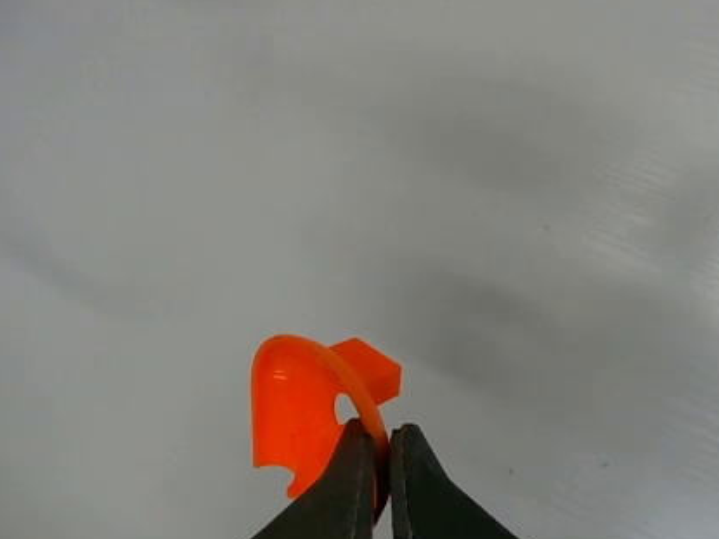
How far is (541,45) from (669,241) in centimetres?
9.4

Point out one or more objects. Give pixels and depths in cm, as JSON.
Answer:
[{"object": "curved orange lego", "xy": [295, 411], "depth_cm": 15.1}, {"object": "counter", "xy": [628, 172], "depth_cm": 26.8}]

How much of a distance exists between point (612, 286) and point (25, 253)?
336mm

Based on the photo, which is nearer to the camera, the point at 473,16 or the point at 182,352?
the point at 473,16

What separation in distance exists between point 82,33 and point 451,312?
0.254 meters

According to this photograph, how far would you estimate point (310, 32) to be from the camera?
326 millimetres

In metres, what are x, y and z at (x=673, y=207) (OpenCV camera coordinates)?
(0.122, -0.024, 0.261)

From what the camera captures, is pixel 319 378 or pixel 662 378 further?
pixel 662 378

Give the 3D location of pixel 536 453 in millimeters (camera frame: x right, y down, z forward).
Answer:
(77, 80, 289)

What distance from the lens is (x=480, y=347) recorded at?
0.978 feet

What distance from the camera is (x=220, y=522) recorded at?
36.7 cm

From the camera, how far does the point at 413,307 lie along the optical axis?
311 mm

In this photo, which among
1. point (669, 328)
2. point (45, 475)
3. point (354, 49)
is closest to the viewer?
point (669, 328)

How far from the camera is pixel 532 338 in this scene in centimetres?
28.7

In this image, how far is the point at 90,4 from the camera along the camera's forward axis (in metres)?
0.384

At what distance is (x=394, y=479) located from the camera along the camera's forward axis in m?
0.107

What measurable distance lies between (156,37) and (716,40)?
263 millimetres

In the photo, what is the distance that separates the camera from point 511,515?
29.5 centimetres
